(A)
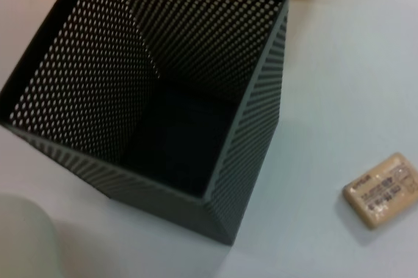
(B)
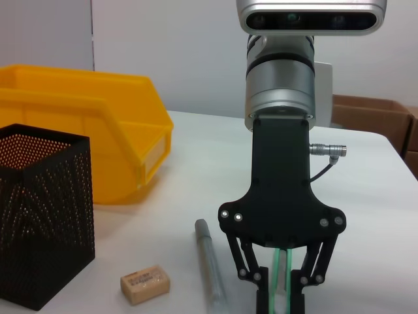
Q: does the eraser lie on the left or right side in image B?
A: Left
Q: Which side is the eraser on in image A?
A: Right
